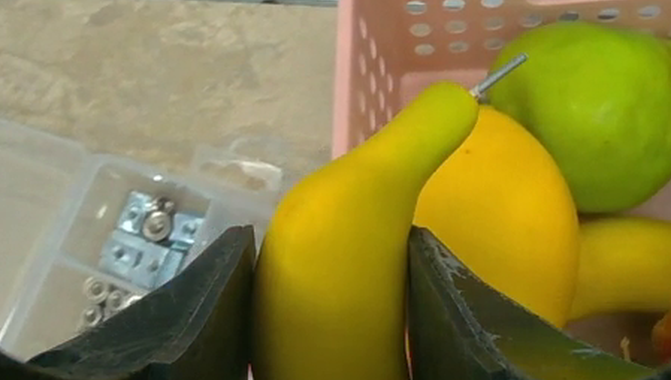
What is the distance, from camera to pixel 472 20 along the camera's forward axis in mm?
254

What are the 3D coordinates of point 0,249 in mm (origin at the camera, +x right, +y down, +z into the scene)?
(-166, 29, 324)

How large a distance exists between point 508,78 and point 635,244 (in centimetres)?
7.1

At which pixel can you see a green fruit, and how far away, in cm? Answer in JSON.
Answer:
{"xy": [600, 109], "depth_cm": 20.5}

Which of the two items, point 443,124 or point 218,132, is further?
point 218,132

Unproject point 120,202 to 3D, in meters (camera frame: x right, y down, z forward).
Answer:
(-0.101, 0.005, 0.306)

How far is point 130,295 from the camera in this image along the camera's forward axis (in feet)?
0.966

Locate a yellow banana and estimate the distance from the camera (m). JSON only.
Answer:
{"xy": [338, 334], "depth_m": 0.120}

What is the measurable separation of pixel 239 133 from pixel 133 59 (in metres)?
0.080

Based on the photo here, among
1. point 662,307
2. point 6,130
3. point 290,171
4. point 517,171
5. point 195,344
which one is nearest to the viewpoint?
point 195,344

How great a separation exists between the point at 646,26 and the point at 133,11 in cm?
25.7

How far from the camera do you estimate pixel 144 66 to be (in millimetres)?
337

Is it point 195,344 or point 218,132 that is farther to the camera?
point 218,132

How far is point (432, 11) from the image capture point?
9.84 inches

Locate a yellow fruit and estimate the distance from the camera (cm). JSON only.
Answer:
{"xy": [504, 216], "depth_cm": 18.4}

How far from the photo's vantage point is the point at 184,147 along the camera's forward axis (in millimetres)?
315

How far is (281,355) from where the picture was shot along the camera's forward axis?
12.1 centimetres

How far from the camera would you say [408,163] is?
0.433ft

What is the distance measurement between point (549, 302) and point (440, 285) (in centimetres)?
9.4

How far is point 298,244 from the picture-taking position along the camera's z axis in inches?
4.83
